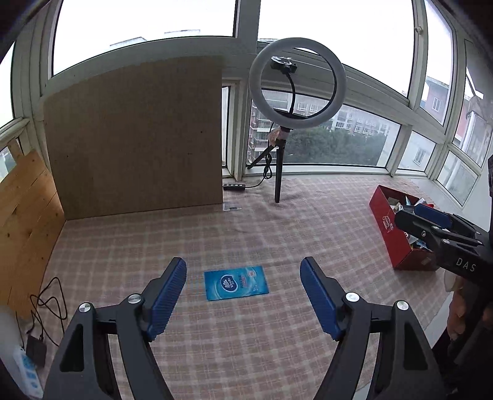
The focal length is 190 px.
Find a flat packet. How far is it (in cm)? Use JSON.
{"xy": [236, 282], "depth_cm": 36.0}
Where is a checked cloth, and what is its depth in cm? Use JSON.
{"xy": [277, 234], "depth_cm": 47.2}
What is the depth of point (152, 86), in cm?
34.4
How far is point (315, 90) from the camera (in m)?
0.474
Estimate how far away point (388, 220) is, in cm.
45.9
